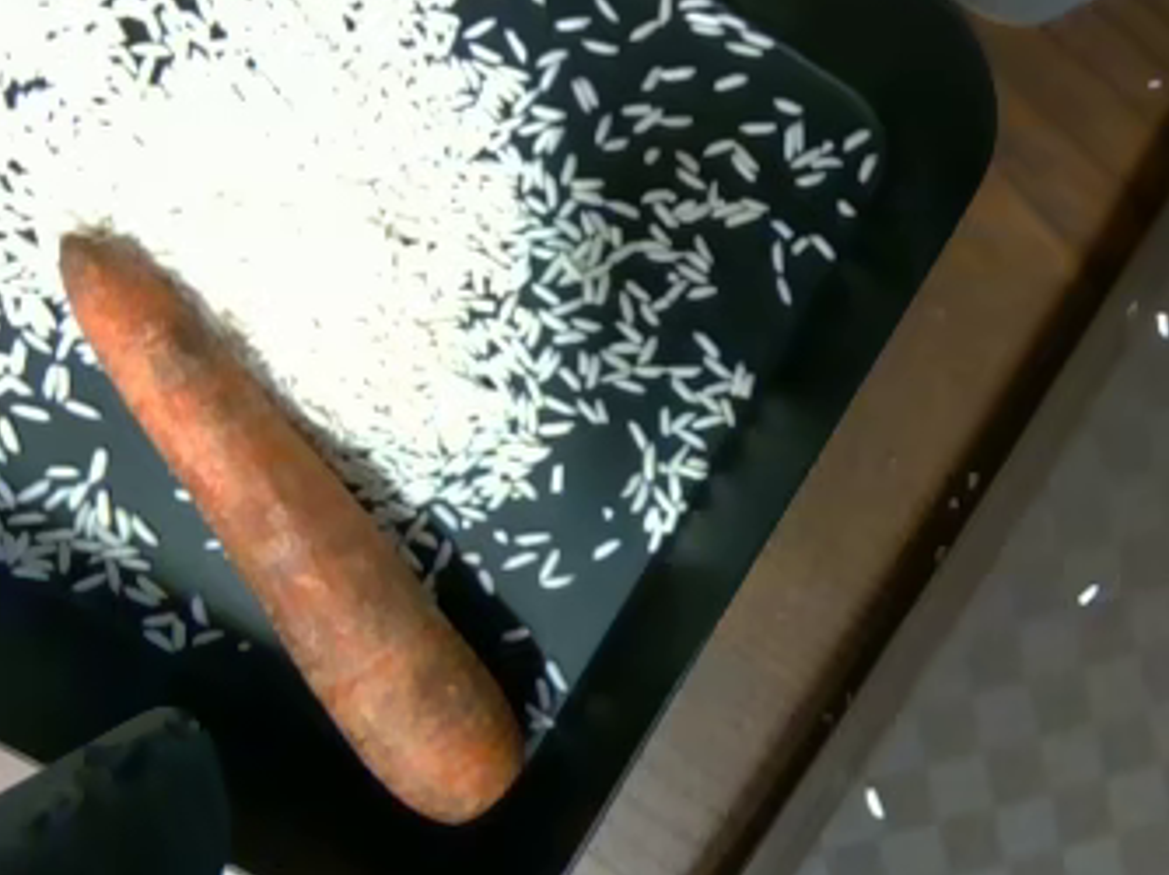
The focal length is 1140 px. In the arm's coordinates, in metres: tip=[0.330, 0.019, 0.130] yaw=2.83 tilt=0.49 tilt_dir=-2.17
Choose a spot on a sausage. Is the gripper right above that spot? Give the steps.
Sausage: at (292, 533)
Spot straight below the gripper: (632, 539)
Error right in the image ≈ -0.061 m
Error up in the image ≈ 0.004 m
Image right, in the arm's axes = (cos(yaw), sin(yaw)) = (cos(2.83), sin(2.83)) = (-0.952, 0.307)
Image up, in the arm's axes = (-sin(yaw), cos(yaw)) = (-0.307, -0.952)
Move = error right × image right + error up × image up = -0.061 × (-0.952, 0.307) + 0.004 × (-0.307, -0.952) = (0.057, -0.023) m
Goal = tip + move = (0.330, 0.019) + (0.057, -0.023) = (0.387, -0.004) m
Length of the move = √(0.057² + (-0.023)²) = 0.061 m
Lined up (within 0.02 m)? 0.061 ≥ 0.02, so no
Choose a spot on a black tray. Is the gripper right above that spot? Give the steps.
Black tray: at (659, 663)
Spot straight below the gripper: (632, 539)
Error right in the image ≈ 0.004 m
Error up in the image ≈ -0.020 m
Image right, in the arm's axes = (cos(yaw), sin(yaw)) = (cos(2.83), sin(2.83)) = (-0.952, 0.307)
Image up, in the arm's axes = (-sin(yaw), cos(yaw)) = (-0.307, -0.952)
Move = error right × image right + error up × image up = 0.004 × (-0.952, 0.307) + (-0.020) × (-0.307, -0.952) = (0.002, 0.020) m
Goal = tip + move = (0.330, 0.019) + (0.002, 0.020) = (0.332, 0.039) m
Length of the move = √(0.002² + 0.020²) = 0.02010 m
Lined up (within 0.02 m)? 0.02010 ≥ 0.02, so no
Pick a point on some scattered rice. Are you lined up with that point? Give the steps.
Scattered rice: at (26, 50)
Spot straight below the gripper: (632, 539)
Error right in the image ≈ -0.116 m
Error up in the image ≈ 0.094 m
Image right, in the arm's axes = (cos(yaw), sin(yaw)) = (cos(2.83), sin(2.83)) = (-0.952, 0.307)
Image up, in the arm's axes = (-sin(yaw), cos(yaw)) = (-0.307, -0.952)
Move = error right × image right + error up × image up = -0.116 × (-0.952, 0.307) + 0.094 × (-0.307, -0.952) = (0.082, -0.125) m
Goal = tip + move = (0.330, 0.019) + (0.082, -0.125) = (0.412, -0.106) m
Length of the move = √(0.082² + (-0.125)²) = 0.149 m
Lined up (within 0.02 m)? 0.149 ≥ 0.02, so no
